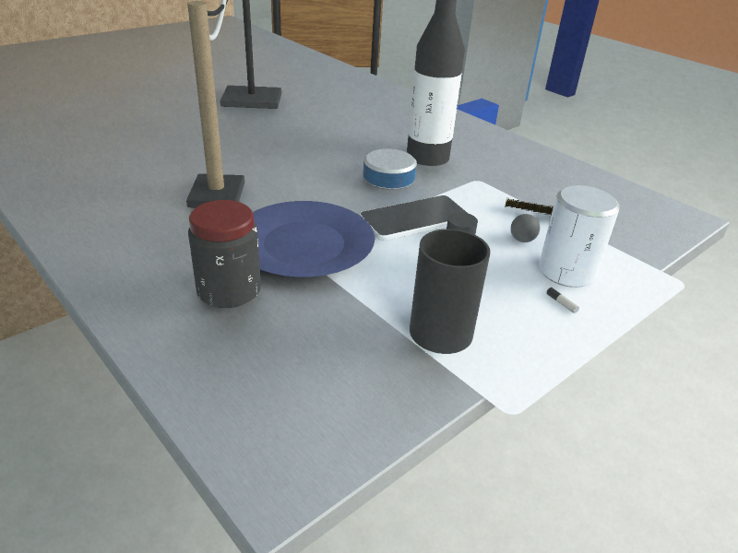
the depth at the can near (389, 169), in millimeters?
940 millimeters

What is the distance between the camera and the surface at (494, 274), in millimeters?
786 millimeters

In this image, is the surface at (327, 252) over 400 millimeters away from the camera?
Yes

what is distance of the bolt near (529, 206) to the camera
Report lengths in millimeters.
908 millimeters

